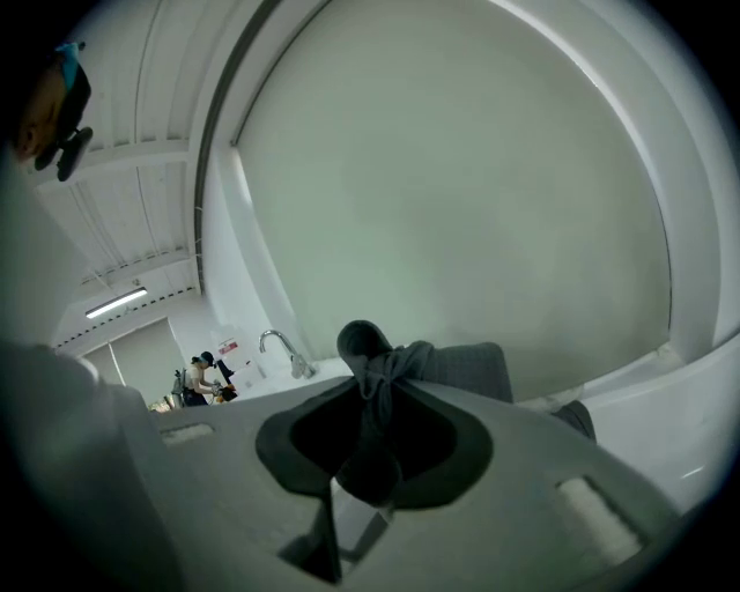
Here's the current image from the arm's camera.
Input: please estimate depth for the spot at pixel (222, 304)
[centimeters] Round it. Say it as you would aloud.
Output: One hundred ninety-one centimetres.
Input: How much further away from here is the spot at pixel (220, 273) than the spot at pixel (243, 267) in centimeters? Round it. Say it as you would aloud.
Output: Fifty-five centimetres.
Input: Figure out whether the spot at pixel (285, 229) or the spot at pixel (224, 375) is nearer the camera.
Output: The spot at pixel (285, 229).
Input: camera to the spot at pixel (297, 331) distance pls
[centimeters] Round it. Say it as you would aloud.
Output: One hundred centimetres.
